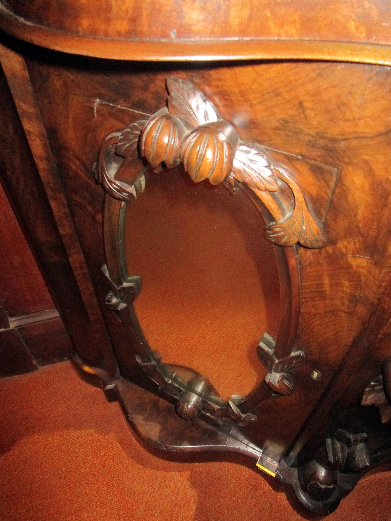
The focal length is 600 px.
How far is the carved flower bud located at (210, 151) from me, looking through this camera, in cm?
Answer: 71.1 centimetres
How far is the carved acanthus leaf located at (295, 222) from me, looking through this camera, in cm?
Answer: 76.8 centimetres
How far is the point at (245, 78) from me, looking through this camera, in cm?
Answer: 69.7 centimetres
How far is the point at (326, 189) from me, looking through this camera, in cm?
Answer: 73.6 centimetres
How far is the point at (14, 22) from me, looking through this camera, in cm?
Answer: 73.5 centimetres
How far is the point at (262, 33) from me, looking through this camera, in cm?
Answer: 64.4 centimetres
